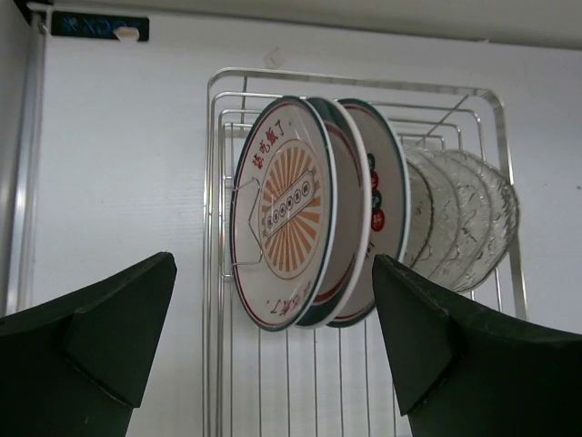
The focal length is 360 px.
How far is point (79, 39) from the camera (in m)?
0.419
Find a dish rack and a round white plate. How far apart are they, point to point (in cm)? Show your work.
Dish rack: at (296, 381), depth ≈ 40.0 cm
Round white plate: at (284, 211), depth ≈ 31.5 cm
Difference across the image ≈ 18.9 cm
Depth difference = 40.0 − 31.5 = 8.5 cm
Total distance = √(difference across the image² + depth difference²) = √(18.9² + 8.5²) = 20.7 cm
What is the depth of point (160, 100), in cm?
42.4
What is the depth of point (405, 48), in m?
0.492
